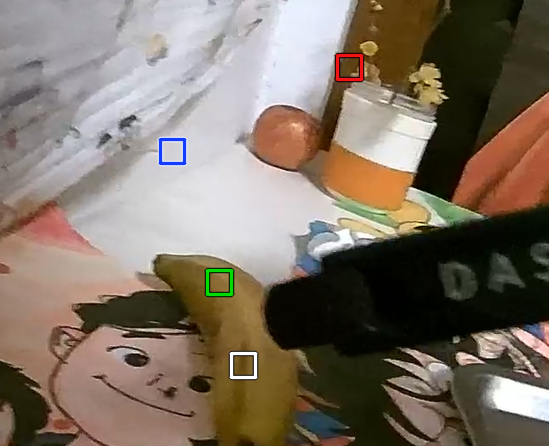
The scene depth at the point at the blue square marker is 474 mm.
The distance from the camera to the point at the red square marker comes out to 616 mm.
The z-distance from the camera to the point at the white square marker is 208 mm.
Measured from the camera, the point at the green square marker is 264 mm away.
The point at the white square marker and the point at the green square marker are 62 mm apart.
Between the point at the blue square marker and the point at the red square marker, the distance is 231 mm.
